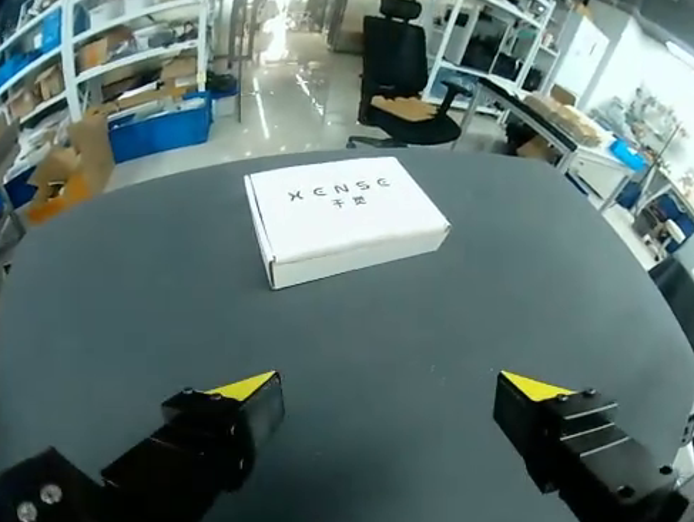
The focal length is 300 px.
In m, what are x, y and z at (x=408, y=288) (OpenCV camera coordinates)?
(0.064, 0.029, 0.309)

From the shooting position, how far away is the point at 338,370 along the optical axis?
24.4 centimetres

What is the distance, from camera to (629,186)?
234.5 centimetres

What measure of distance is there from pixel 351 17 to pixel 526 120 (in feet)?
11.044

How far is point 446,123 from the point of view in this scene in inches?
58.08

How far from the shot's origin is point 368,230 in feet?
0.995

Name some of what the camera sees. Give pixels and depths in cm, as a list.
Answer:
- white box (348, 220): 30.9 cm
- black table (389, 308): 29.0 cm

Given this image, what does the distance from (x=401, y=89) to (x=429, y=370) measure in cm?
167.8

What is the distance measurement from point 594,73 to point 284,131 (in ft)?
13.194

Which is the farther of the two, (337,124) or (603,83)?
(603,83)

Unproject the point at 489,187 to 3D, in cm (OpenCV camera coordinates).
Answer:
(24.6, -13.2, 47.2)

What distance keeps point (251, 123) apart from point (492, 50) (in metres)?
2.381

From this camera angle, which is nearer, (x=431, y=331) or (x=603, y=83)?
(x=431, y=331)

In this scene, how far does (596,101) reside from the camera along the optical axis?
265.1cm

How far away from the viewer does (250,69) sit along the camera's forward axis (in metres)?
3.071

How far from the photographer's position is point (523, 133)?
2.255m

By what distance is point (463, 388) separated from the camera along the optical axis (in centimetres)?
24.2

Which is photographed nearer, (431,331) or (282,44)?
(431,331)
